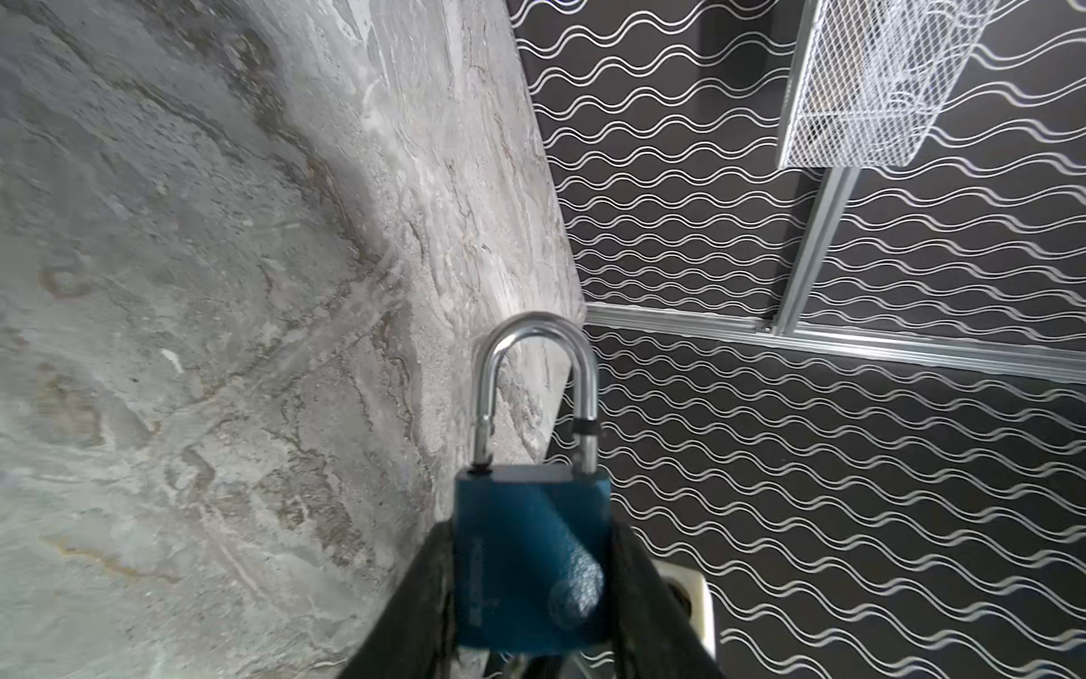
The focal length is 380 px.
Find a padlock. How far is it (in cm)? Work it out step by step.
Pixel: (533, 512)
Endpoints: (455, 484), (610, 484)
Size in the image = 610 - 455 = 155 px
Real size ≈ 3.5 cm
Depth = focal length · real size / size in the image = 380 · 3.5 / 155 = 8.6 cm
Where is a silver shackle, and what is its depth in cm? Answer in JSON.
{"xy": [537, 323], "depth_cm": 10.1}
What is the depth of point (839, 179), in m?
0.478
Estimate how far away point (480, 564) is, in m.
0.083
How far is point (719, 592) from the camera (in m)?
0.557
